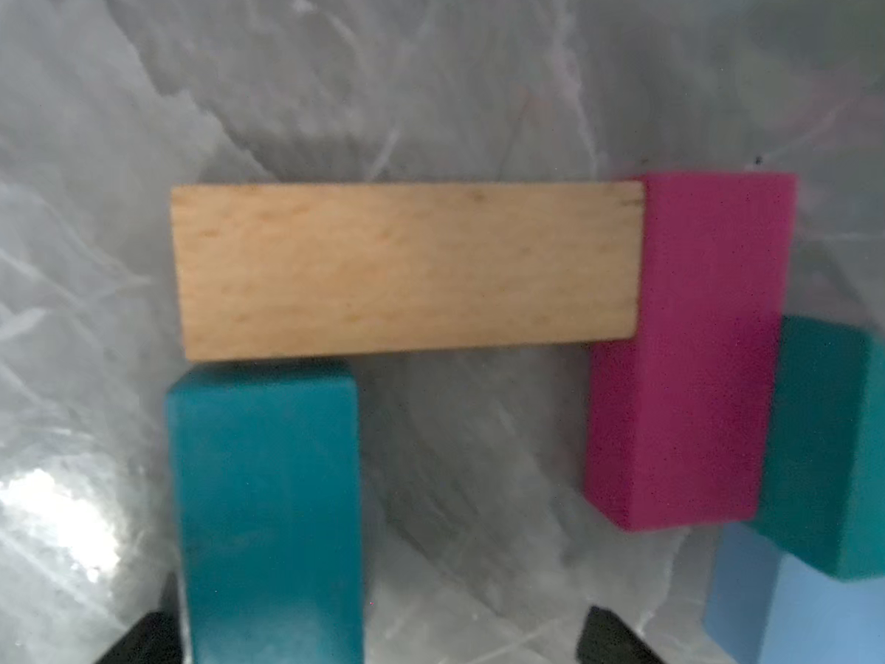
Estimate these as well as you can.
What is the depth value of the teal block at x=268, y=545, in cm? Roughly is fine. Number only.
8
Where along the depth axis is the magenta block at x=692, y=294, counting from the camera, in cm? Roughly is fine. Number only.
8
How long is the long tan block at x=408, y=268 please, in cm? Roughly is fine. Number only.
7
Report the point-to-point distance between the teal wedge at x=877, y=445 and the pale blue block at x=851, y=615. (Unit: cm) Roughly is fine. Number only.
4
